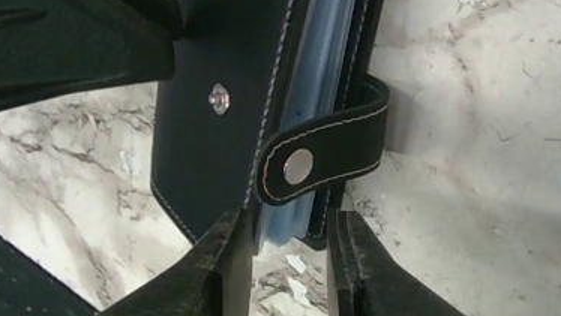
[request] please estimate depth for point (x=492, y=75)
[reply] 16.5 cm
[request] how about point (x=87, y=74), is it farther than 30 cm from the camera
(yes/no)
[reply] no
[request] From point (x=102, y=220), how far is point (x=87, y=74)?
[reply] 14.1 cm
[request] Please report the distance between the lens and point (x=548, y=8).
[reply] 15.1 cm
